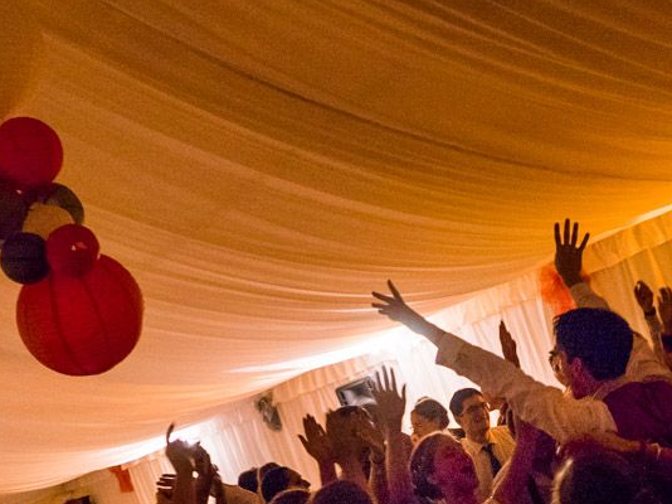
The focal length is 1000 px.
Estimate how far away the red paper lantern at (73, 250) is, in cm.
298.4
